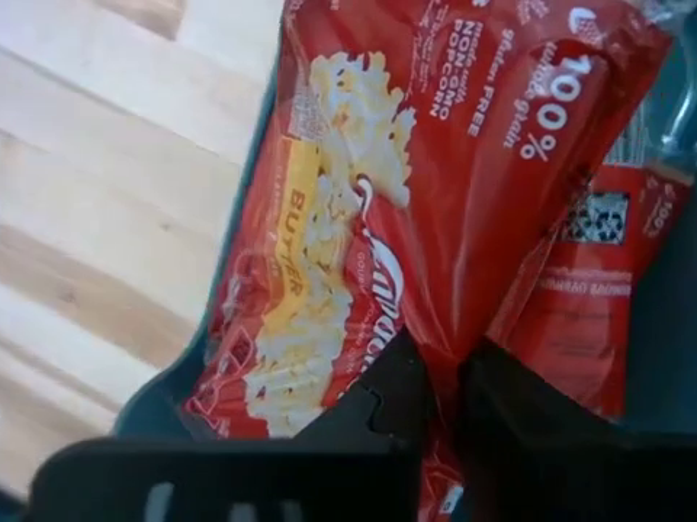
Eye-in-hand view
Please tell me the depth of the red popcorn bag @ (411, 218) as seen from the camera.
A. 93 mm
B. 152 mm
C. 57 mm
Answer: A.
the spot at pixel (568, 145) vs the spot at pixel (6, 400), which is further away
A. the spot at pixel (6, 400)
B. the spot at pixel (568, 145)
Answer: A.
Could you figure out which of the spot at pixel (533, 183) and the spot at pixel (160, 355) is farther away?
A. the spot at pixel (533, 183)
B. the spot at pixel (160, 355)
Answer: B.
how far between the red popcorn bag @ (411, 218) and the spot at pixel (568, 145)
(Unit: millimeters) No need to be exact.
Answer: 32 mm
